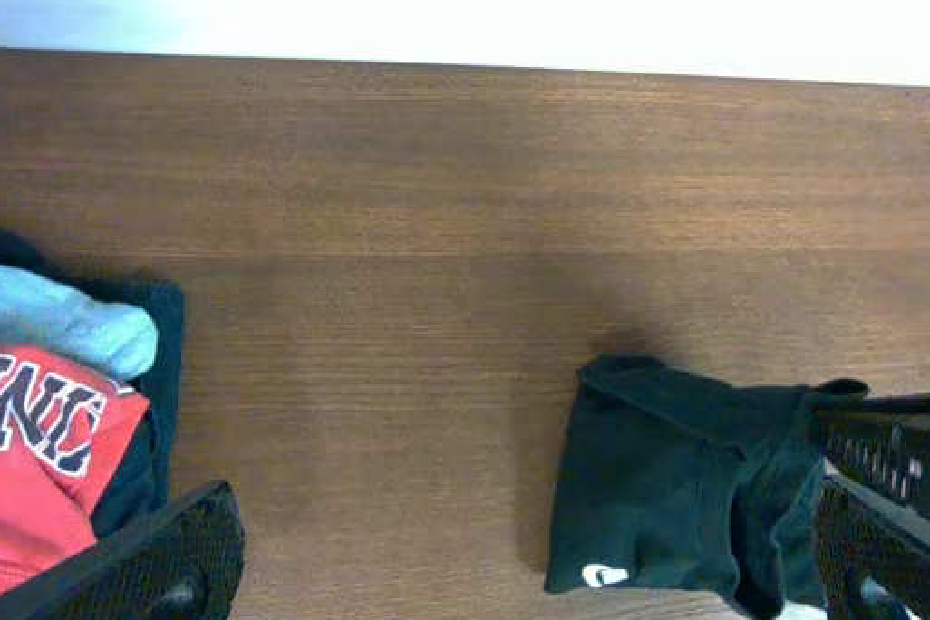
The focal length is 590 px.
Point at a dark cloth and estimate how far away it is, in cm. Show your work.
Pixel: (693, 465)
Edges: (691, 587), (719, 381)
Apparent span = sqrt((719 - 691)^2 + (587 - 381)^2) = 208 px
Actual span: about 12.9 cm
Depth = focal length * actual span / apparent span = 590 * 12.9 / 208 = 36.6 cm
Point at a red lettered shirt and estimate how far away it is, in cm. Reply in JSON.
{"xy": [44, 417], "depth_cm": 25.4}
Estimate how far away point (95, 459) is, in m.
0.273
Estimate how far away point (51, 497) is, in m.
0.246
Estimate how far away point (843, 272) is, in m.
0.453
